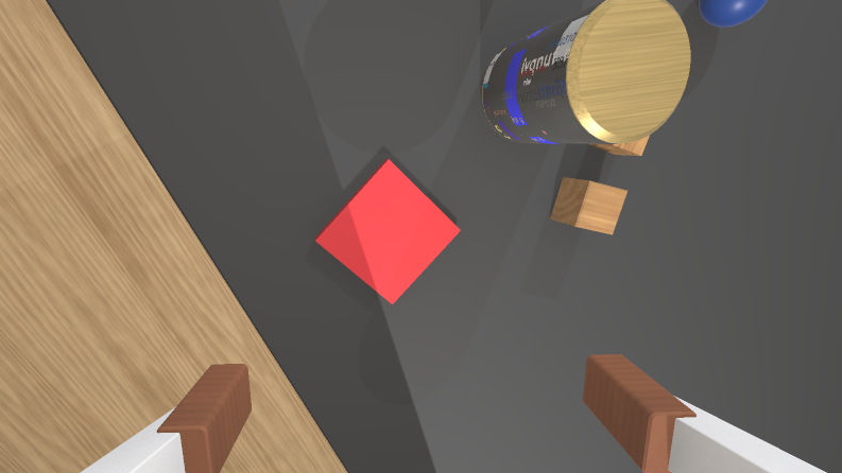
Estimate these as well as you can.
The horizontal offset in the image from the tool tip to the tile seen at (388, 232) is 5 mm left.
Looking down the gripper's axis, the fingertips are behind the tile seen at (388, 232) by 202 mm.
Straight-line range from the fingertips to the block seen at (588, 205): 252 mm.
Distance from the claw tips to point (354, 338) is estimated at 227 mm.
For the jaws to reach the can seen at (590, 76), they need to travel 96 mm right, 103 mm up and 114 mm forward.
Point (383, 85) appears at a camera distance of 294 mm.
